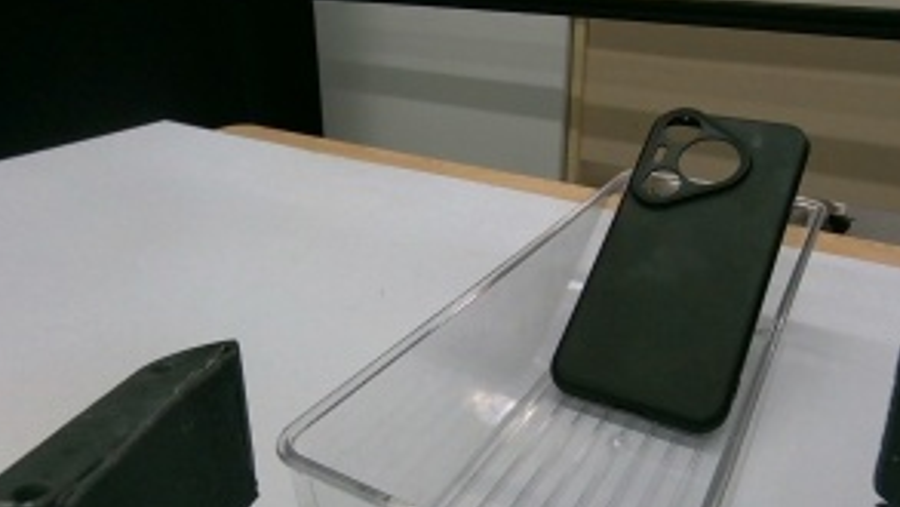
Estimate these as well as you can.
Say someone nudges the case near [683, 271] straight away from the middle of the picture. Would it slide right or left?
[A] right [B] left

[A] right

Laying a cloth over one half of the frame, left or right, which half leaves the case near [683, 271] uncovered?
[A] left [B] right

[A] left

